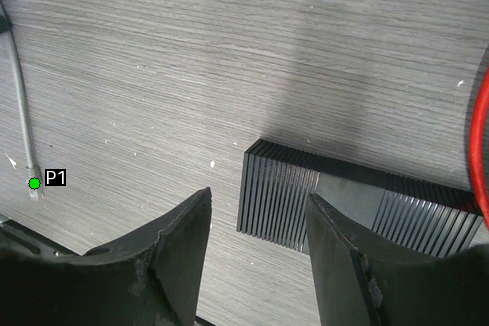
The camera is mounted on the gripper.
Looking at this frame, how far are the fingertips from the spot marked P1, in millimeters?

~330mm

